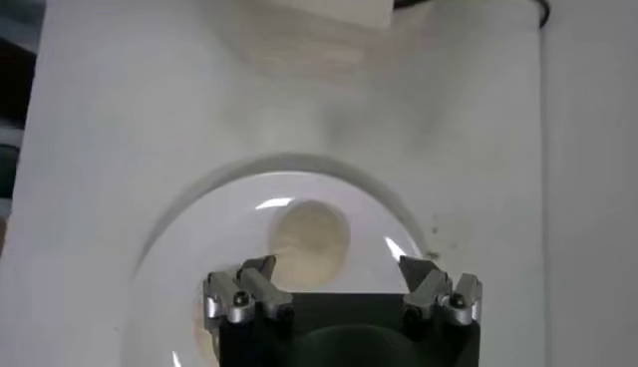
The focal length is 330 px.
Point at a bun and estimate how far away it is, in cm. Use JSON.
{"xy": [309, 238], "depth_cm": 34.1}
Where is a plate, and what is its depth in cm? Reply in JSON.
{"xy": [200, 259], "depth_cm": 32.1}
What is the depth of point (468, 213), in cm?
38.2
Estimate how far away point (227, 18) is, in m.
0.36
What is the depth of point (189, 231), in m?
0.31
